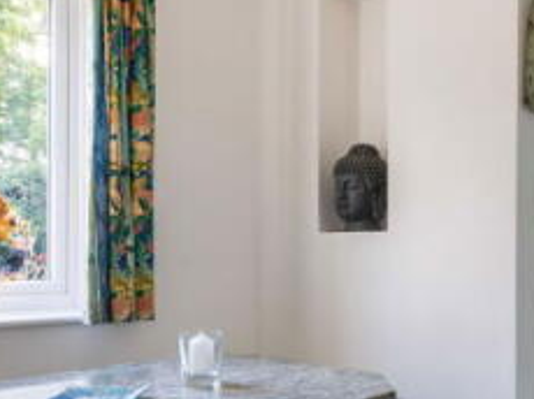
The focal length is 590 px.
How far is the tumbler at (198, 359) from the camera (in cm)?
157.2
